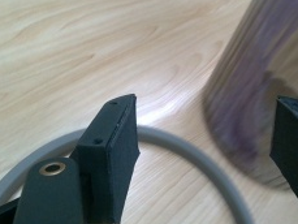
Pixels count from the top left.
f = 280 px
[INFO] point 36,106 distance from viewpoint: 10.2 inches
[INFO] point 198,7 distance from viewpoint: 16.0 inches
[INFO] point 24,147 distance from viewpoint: 9.3 inches
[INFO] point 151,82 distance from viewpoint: 12.0 inches
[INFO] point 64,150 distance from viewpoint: 9.5 inches
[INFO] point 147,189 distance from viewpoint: 9.5 inches
